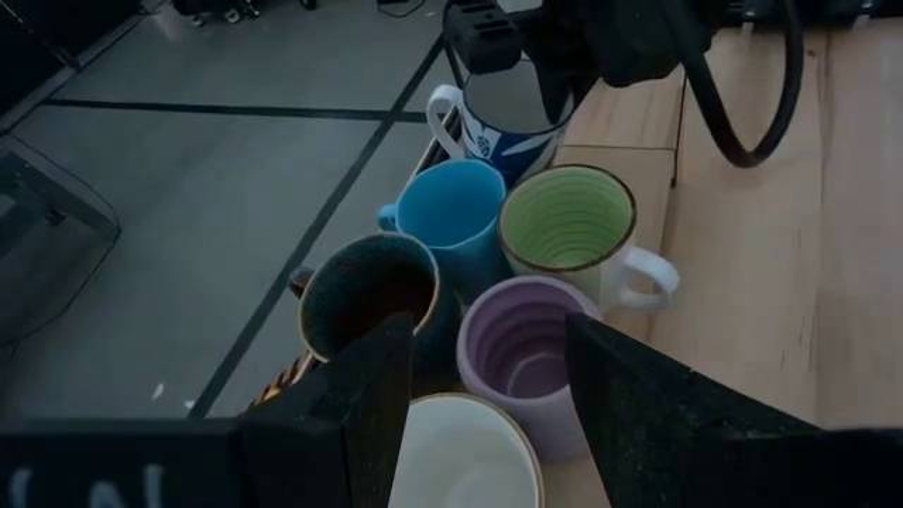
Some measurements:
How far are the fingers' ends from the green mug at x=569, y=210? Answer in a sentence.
From the fingertips, the distance to the green mug at x=569, y=210 comes to 23.1 centimetres.
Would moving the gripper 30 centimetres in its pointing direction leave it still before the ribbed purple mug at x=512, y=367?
No
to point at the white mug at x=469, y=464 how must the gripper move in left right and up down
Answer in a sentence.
In its own frame, the gripper should go toward the white mug at x=469, y=464 by 0.3 centimetres to the left and 12.0 centimetres down.
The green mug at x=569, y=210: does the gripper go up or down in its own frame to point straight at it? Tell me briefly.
You'd move down.
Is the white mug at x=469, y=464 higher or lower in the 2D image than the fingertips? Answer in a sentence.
The white mug at x=469, y=464 is lower in the 2D image.
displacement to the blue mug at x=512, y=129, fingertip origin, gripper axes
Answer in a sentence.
In the end effector's own frame, reaching the blue mug at x=512, y=129 takes a move of 3.1 centimetres to the right, 3.0 centimetres up and 24.8 centimetres forward.
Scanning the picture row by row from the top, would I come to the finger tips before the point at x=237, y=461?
Yes.
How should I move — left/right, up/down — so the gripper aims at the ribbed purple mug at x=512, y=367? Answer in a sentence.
The alignment correction needed for the ribbed purple mug at x=512, y=367 in the gripper's own frame is 3.0 centimetres to the right and 12.4 centimetres down.
